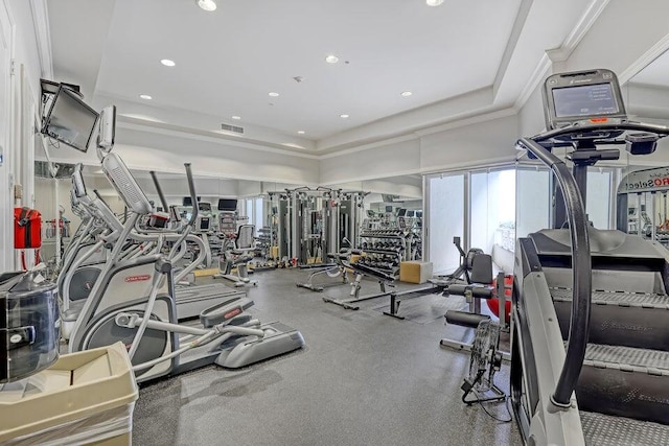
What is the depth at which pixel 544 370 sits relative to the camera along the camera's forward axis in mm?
1294

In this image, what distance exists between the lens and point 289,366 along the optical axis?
9.68 ft

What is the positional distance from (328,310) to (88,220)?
11.8ft

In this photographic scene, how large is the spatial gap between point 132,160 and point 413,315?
623 centimetres

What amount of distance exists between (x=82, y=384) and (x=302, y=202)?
781cm

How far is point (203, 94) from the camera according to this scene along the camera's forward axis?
19.1 ft

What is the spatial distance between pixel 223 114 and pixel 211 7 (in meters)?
3.77

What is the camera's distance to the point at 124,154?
21.1 feet

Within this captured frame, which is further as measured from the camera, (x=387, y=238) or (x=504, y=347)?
(x=387, y=238)

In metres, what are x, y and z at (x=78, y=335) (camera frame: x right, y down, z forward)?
(-1.83, 0.81, 2.27)

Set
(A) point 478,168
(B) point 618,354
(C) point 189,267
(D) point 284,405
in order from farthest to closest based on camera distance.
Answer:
(A) point 478,168
(C) point 189,267
(D) point 284,405
(B) point 618,354

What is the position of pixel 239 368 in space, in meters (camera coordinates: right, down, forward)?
(-0.86, 1.32, 2.89)

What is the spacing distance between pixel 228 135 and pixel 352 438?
692cm

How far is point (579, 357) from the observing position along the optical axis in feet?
3.13

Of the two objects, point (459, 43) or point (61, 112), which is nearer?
point (61, 112)

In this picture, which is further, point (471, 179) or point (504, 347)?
point (471, 179)

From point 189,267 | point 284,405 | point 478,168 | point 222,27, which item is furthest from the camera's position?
point 478,168

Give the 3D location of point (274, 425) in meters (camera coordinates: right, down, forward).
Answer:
(-0.40, 1.35, 2.11)

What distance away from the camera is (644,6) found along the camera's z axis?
89.0 inches

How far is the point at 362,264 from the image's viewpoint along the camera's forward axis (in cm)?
557

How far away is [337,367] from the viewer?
2.93 meters

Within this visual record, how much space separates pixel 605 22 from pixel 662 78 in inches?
43.2

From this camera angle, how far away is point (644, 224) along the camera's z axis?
7.95ft
